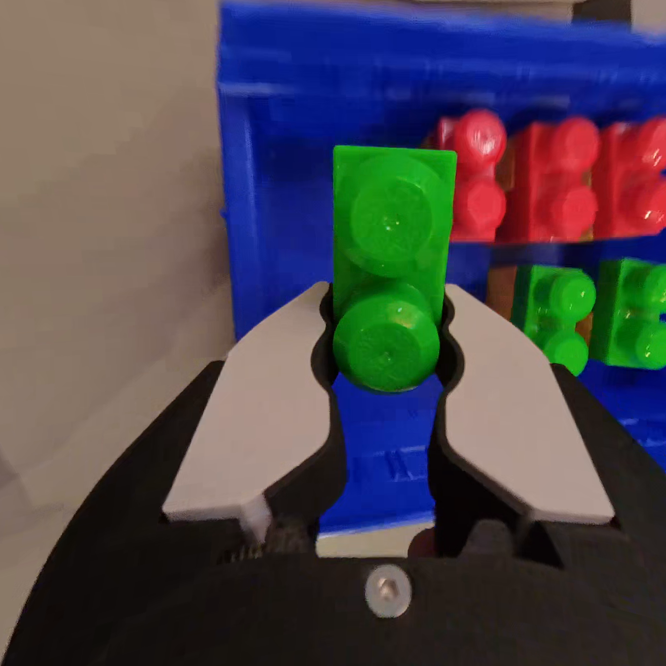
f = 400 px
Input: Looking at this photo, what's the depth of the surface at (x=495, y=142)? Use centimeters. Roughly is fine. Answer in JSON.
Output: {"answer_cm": 18}
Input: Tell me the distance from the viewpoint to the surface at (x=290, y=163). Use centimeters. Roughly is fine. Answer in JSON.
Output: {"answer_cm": 25}
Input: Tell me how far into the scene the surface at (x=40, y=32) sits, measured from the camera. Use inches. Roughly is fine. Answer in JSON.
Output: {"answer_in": 9}
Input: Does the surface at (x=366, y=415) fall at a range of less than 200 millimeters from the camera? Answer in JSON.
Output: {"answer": false}
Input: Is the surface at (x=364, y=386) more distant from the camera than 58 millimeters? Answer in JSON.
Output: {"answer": true}
